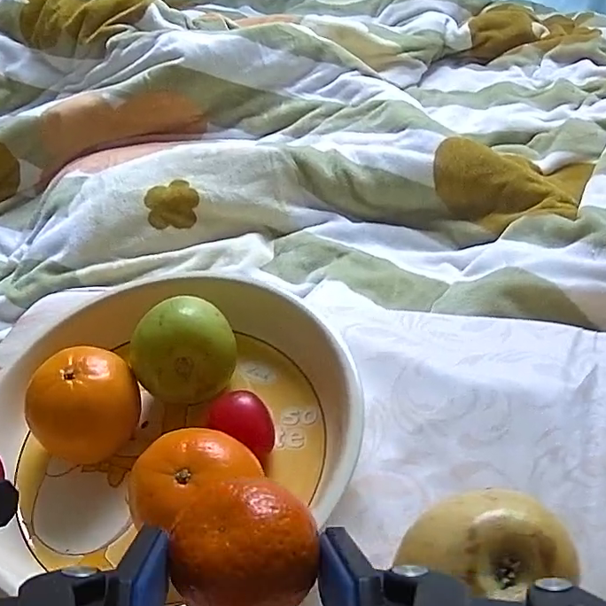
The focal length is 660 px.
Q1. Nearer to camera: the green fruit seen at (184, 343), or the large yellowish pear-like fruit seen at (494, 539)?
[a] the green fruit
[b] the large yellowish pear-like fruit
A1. b

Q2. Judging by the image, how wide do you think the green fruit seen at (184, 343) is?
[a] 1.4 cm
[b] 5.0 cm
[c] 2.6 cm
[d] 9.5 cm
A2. b

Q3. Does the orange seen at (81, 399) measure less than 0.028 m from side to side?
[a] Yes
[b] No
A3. b

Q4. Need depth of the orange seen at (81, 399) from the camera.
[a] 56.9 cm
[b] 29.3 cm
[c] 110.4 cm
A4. b

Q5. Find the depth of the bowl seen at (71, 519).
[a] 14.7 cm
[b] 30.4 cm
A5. b

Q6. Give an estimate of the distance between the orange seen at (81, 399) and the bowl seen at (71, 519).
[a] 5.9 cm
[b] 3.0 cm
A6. a

